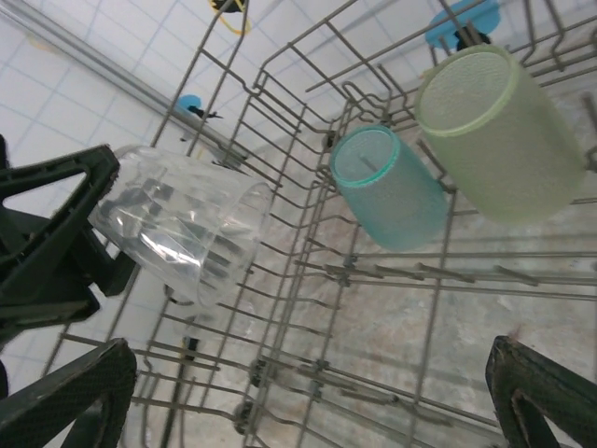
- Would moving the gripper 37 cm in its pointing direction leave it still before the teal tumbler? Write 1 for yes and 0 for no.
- 0
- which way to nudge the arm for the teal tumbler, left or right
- Right
